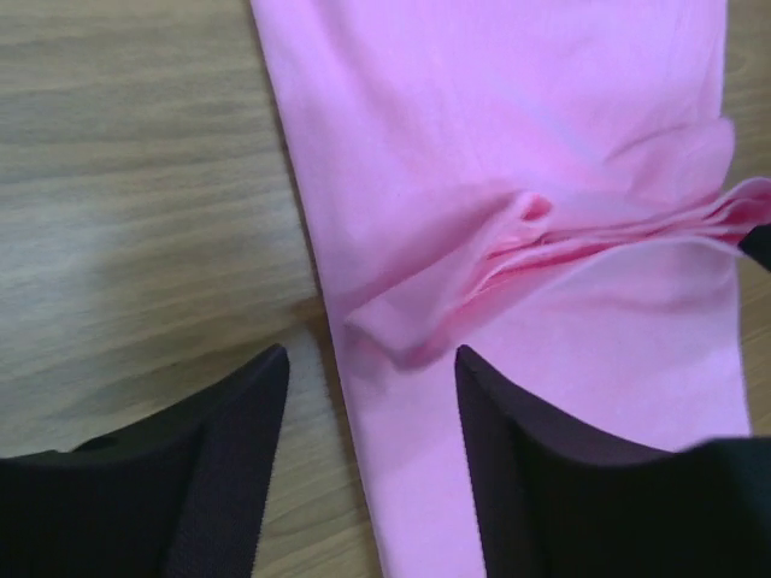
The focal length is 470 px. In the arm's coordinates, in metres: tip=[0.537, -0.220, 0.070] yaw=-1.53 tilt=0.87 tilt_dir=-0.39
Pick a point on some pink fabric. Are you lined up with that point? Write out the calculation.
Pink fabric: at (512, 163)
Going straight down, the gripper lands at: (323, 330)
Offset right in the picture ≈ 0.092 m
Offset up in the picture ≈ 0.071 m
Picture right, in the arm's axes = (cos(yaw), sin(yaw)) = (cos(-1.53), sin(-1.53)) = (0.041, -0.999)
Picture up, in the arm's axes = (-sin(yaw), cos(yaw)) = (0.999, 0.041)
Move = offset right × picture right + offset up × picture up = 0.092 × (0.041, -0.999) + 0.071 × (0.999, 0.041) = (0.075, -0.089) m
New position = tip + move = (0.537, -0.220) + (0.075, -0.089) = (0.612, -0.309) m
Distance to move = √(0.075² + (-0.089)²) = 0.116 m
Lined up (within 0.02 m)? 0.116 ≥ 0.02, so no
